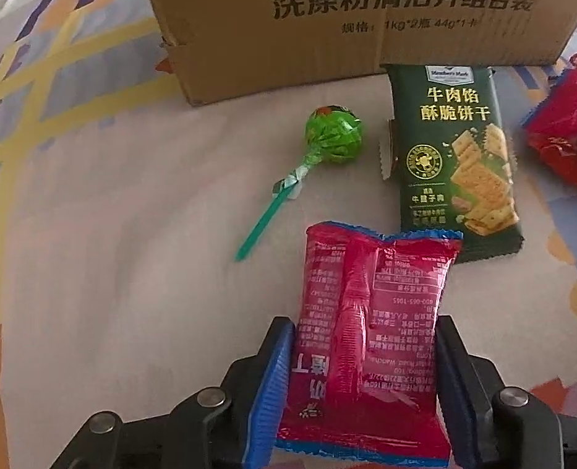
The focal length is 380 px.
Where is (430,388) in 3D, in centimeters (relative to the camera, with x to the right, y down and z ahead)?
(4.0, 4.6, 9.9)

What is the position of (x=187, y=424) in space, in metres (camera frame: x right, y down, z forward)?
(-0.023, 0.040, 0.072)

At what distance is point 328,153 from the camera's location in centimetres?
15.5

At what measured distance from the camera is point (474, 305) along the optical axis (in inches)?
5.17

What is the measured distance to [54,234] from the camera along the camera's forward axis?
17.2 cm

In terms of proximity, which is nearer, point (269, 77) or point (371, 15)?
point (371, 15)

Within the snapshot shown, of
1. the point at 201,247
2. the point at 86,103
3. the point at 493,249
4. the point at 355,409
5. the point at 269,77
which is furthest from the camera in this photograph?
the point at 86,103

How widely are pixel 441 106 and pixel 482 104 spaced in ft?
0.059

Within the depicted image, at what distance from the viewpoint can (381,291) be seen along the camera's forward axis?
113 millimetres

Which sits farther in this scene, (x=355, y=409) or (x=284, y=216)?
(x=284, y=216)

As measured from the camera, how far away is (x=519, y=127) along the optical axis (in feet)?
0.539

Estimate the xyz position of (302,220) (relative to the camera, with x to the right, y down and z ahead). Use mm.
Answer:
(6, -6, 156)

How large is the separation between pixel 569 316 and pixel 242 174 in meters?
0.155

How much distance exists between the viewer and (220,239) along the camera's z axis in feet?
0.515

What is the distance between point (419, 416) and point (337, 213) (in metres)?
0.086

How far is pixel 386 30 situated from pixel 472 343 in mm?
145

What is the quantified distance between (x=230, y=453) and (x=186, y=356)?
7.5 cm

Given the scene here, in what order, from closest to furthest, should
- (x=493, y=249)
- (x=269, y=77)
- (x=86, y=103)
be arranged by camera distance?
1. (x=493, y=249)
2. (x=269, y=77)
3. (x=86, y=103)

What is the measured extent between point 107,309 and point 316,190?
0.345 ft

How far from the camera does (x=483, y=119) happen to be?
133mm

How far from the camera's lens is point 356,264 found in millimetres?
119

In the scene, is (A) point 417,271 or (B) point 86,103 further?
(B) point 86,103

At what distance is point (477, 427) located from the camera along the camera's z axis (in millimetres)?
66
